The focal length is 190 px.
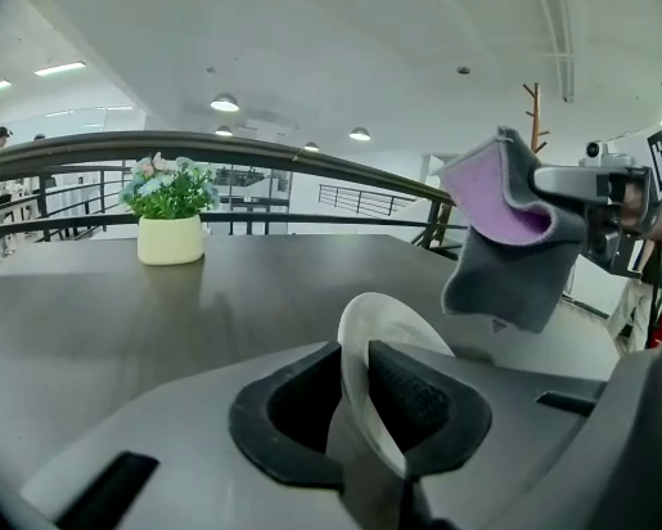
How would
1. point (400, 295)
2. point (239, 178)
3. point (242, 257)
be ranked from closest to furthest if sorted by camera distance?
point (400, 295), point (242, 257), point (239, 178)

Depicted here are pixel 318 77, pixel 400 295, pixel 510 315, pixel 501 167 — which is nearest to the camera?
pixel 501 167

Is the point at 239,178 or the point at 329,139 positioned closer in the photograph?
the point at 329,139

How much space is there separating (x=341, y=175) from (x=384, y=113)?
5037 mm

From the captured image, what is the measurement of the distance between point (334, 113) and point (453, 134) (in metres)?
3.245

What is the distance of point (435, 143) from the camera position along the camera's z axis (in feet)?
11.301

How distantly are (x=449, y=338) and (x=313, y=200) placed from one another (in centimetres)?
762.8

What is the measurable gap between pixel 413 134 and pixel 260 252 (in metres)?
4.998

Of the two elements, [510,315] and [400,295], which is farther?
[400,295]

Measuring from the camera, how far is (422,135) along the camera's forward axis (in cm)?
359.3

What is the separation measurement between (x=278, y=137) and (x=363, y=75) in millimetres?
3416

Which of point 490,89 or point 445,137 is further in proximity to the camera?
point 445,137

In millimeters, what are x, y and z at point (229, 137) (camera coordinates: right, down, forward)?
(-303, -357, 466)

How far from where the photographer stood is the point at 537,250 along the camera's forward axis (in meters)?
0.112

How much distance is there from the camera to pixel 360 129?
3.806 metres

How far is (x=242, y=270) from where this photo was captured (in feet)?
1.082

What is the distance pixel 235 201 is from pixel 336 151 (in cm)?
414.0

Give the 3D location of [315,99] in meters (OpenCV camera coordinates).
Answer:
(-0.508, -4.142, 3.941)

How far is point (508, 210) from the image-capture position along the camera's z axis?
0.372ft

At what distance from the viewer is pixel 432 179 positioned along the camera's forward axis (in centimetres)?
449.3

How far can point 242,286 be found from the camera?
0.285 metres

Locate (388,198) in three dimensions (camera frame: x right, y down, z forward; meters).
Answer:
(1.636, -1.896, 5.171)

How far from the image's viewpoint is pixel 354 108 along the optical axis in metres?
4.132
